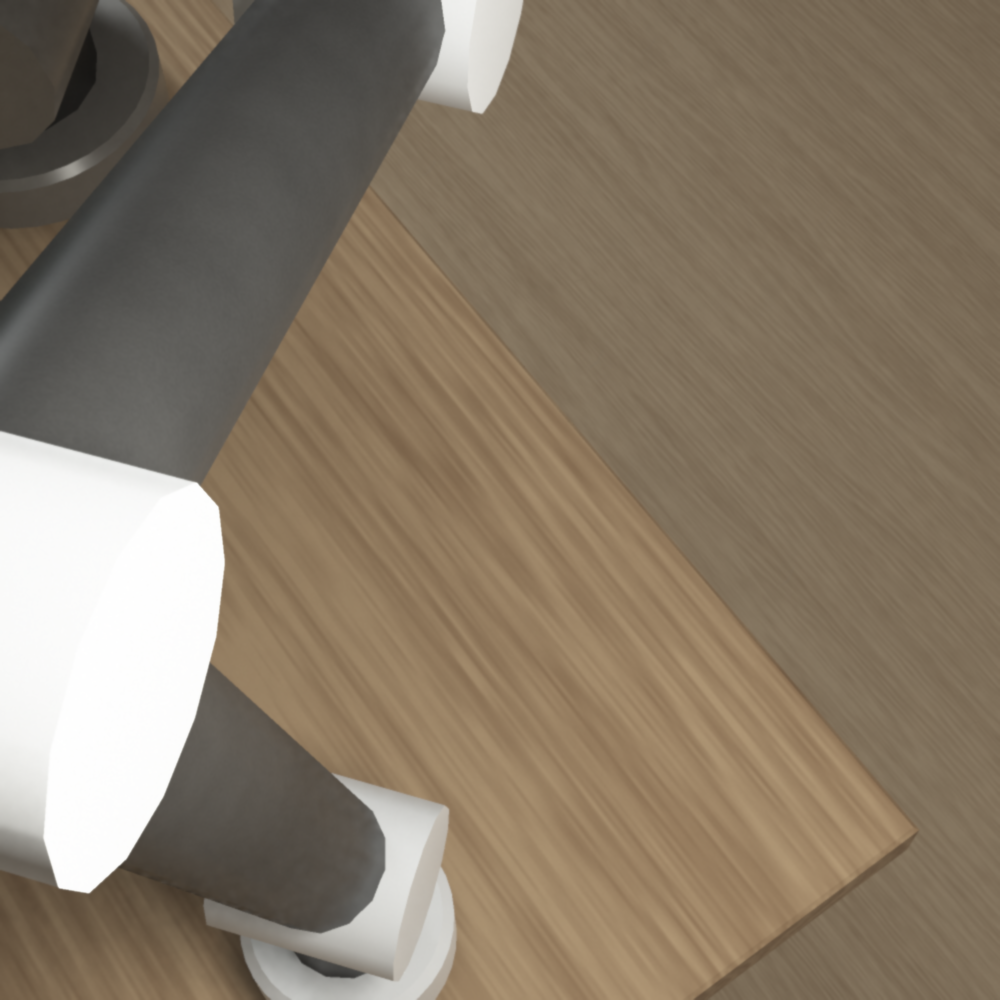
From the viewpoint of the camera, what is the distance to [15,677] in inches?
8.98

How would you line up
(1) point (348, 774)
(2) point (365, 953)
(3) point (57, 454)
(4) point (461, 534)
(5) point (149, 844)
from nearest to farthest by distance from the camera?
(3) point (57, 454), (5) point (149, 844), (2) point (365, 953), (1) point (348, 774), (4) point (461, 534)

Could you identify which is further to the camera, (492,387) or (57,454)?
(492,387)

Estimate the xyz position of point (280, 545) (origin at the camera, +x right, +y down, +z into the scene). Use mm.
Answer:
(-94, 20, 768)

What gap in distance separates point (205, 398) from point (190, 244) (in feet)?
0.107

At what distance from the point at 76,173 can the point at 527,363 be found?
78.2cm

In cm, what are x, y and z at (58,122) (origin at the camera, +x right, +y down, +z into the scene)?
(-20.6, -17.6, 83.5)

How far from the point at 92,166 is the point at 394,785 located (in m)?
0.326

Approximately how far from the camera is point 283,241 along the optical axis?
13.44 inches

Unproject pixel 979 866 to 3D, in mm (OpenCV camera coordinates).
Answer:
(364, 278, 1356)

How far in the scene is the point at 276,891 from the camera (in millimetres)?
454

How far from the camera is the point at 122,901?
27.37 inches

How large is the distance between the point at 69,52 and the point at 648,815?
40.9 centimetres

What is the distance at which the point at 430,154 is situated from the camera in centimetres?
168.7

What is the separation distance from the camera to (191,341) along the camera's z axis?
30.3cm

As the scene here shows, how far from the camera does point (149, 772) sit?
0.269m

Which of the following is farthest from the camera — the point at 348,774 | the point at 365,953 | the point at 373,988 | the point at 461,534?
the point at 461,534

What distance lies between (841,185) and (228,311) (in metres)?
1.420

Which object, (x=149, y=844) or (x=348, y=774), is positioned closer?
(x=149, y=844)

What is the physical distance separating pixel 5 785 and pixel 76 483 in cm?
4.2

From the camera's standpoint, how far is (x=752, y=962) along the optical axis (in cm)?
70.1

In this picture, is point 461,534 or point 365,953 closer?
point 365,953

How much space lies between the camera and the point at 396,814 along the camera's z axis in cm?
58.4
